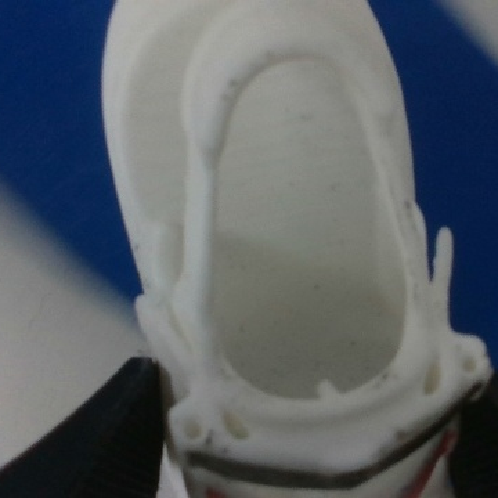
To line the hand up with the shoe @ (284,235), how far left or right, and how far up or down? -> 0.003m to the left; 0.029m up
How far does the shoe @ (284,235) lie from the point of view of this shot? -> 0.131m
